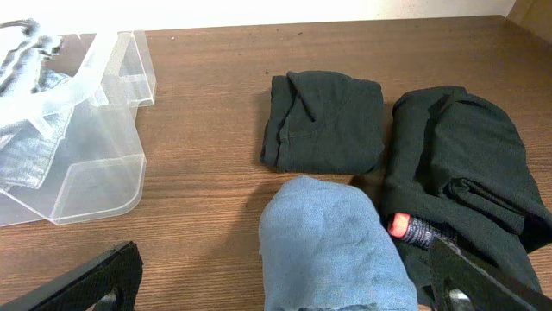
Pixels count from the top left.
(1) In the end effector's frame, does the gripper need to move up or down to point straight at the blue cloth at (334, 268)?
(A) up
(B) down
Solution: B
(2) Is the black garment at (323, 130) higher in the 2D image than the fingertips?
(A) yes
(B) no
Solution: A
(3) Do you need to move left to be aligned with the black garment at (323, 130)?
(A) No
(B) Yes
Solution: A
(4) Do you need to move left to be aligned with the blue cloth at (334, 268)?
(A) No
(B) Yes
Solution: A
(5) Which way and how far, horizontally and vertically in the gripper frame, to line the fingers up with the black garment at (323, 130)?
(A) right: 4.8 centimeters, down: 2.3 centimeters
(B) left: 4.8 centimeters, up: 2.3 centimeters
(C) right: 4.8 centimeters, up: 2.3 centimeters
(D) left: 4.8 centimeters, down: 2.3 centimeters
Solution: A
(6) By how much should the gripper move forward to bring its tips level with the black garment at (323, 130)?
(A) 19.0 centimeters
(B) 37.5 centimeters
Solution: A
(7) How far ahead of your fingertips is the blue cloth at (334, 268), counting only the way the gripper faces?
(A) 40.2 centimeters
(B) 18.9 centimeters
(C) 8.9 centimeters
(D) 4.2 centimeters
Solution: D
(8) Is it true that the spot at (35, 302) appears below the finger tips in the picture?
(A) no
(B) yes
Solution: B
